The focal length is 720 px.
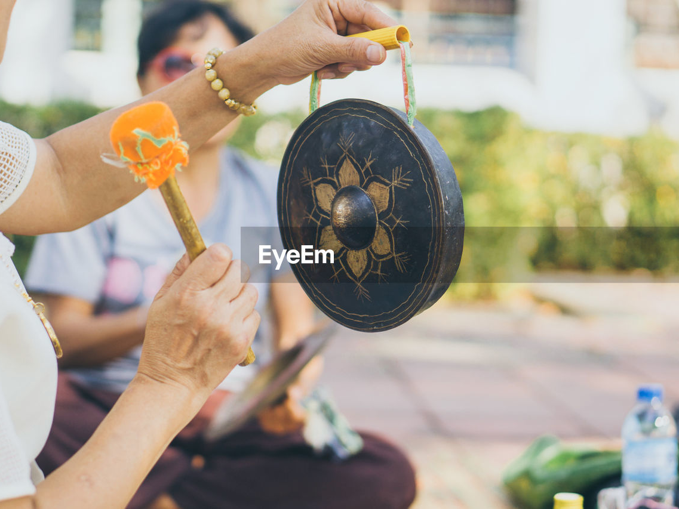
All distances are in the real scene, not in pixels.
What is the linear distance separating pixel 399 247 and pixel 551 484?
1575 mm

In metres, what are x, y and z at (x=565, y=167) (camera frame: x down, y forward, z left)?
(-1.04, 8.51, -2.69)

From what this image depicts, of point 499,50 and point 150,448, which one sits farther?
point 499,50

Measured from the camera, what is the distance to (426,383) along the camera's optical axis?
4.52 meters

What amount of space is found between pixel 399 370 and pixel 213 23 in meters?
2.97

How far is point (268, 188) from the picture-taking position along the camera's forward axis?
2.71m

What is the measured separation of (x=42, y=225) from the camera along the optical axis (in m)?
1.50

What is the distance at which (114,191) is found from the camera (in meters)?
1.53

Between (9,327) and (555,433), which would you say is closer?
(9,327)

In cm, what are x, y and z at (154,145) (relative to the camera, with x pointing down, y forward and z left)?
(-14, 95, 24)

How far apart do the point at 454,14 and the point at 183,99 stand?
11.2 meters

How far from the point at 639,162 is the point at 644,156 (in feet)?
0.29

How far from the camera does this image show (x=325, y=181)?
4.33 feet

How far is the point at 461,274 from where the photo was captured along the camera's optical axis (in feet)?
24.1

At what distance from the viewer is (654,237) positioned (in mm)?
8830

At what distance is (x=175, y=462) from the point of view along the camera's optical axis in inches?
83.9

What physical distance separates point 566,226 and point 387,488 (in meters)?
7.06

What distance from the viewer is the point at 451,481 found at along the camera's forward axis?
9.89ft

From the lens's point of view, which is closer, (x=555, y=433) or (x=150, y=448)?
(x=150, y=448)

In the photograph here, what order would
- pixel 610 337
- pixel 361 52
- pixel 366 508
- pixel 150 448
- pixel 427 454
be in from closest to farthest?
pixel 150 448
pixel 361 52
pixel 366 508
pixel 427 454
pixel 610 337

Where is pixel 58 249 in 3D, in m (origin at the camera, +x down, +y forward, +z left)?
(-0.02, 2.32, 0.90)

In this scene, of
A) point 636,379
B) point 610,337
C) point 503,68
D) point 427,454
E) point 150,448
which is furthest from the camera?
point 503,68

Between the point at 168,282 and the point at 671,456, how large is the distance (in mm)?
1692
